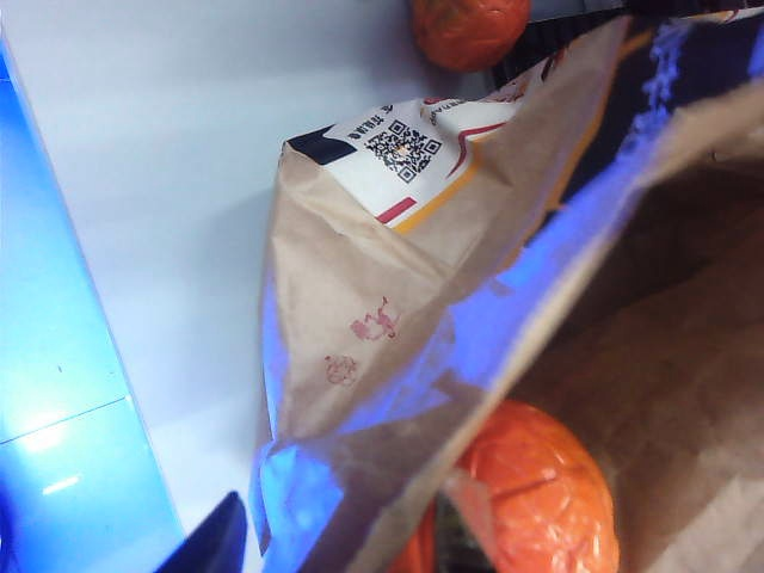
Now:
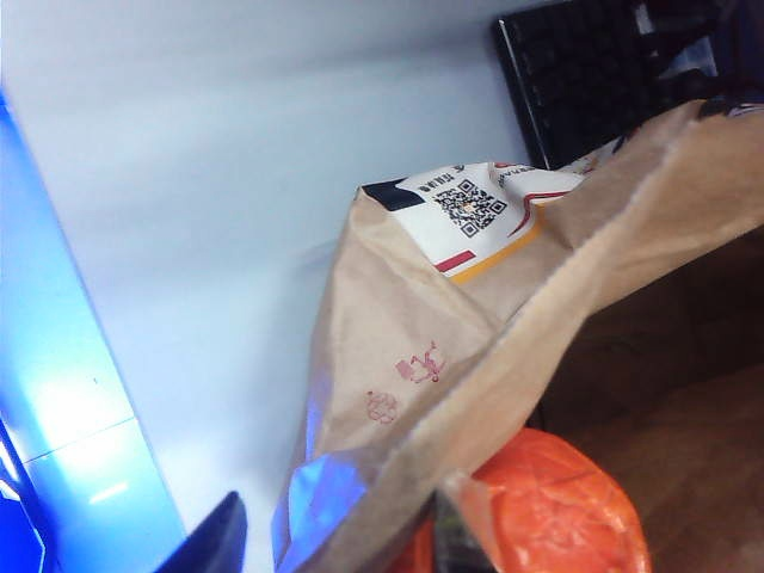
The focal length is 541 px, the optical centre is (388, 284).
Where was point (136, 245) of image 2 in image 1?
[134, 226]
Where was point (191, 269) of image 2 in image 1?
[187, 253]
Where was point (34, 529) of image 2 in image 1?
out of view
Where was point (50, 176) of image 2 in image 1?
[50, 151]
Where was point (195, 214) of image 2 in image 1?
[193, 198]
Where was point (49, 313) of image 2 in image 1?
[14, 297]
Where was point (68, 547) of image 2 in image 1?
[24, 537]
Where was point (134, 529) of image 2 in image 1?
[93, 521]
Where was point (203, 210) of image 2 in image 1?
[202, 195]
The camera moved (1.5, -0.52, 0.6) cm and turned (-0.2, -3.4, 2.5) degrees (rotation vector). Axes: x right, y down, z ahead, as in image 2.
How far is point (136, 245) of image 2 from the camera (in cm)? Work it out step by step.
Same point in image 1: (134, 226)
Lens distortion: small
With the camera's turn undone = (134, 226) rotated by (0.2, 3.4, -2.5) degrees = (170, 236)
Shift in x = 170 - 136 = 34 px
Pixels from centre = 170 - 388 = -218 px
Depth = (focal length * move right - pixels from centre * move ahead) / shift = (541 * 1.5 - (-218) * 0.6) / 34 = (811.5 - (-130.8)) / 34 = 942.3 / 34 = 27.7 cm
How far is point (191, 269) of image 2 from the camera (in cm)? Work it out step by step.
Same point in image 1: (187, 253)
Lens distortion: small
With the camera's turn undone = (187, 253) rotated by (0.2, 3.4, -2.5) degrees = (222, 260)
Shift in x = 222 - 191 = 31 px
Pixels from centre = 222 - 388 = -166 px
Depth = (focal length * move right - pixels from centre * move ahead) / shift = (541 * 1.5 - (-166) * 0.6) / 31 = (811.5 - (-99.6)) / 31 = 911.1 / 31 = 29.4 cm
